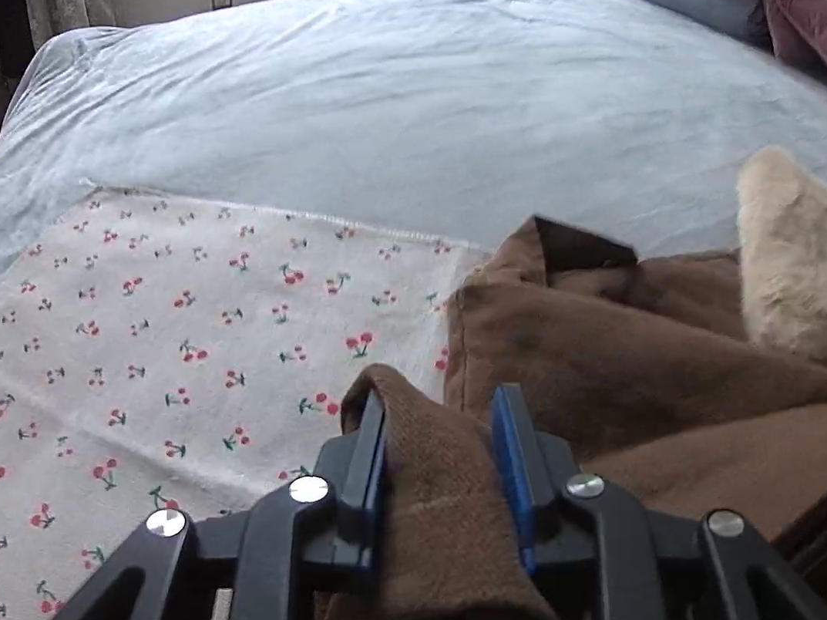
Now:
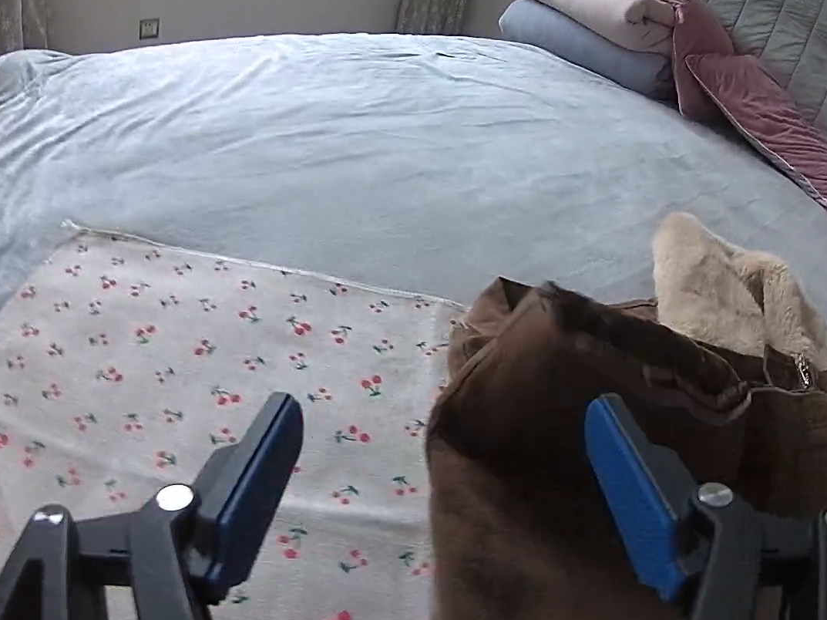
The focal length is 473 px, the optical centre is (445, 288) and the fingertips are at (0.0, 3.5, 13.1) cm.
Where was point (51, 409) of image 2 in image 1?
[28, 363]
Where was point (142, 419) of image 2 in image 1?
[107, 374]
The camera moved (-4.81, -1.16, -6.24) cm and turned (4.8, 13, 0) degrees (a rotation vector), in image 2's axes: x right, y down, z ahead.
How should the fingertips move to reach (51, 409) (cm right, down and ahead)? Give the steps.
Match in image 1: (28, 363)
Lens distortion: too large to triangulate
Depth by eye ≈ 18.2 cm
Right of the camera ≈ -21.3 cm
Down from the camera ≈ 6.5 cm
Offset = (right, down, depth) − fingertips = (-21.3, 6.5, 18.2) − (0.0, 3.5, 13.1) = (-21.3, 3.0, 5.1) cm
If I closed now, would that point be between the fingertips? no
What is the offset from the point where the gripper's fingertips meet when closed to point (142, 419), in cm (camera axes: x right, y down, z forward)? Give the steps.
Match in image 1: (107, 374)
Lens distortion: too large to triangulate
Depth by eye ≈ 20.4 cm
Right of the camera ≈ -15.8 cm
Down from the camera ≈ 6.8 cm
Offset = (right, down, depth) − fingertips = (-15.8, 6.8, 20.4) − (0.0, 3.5, 13.1) = (-15.8, 3.3, 7.3) cm
If I closed now, would that point be between the fingertips? no
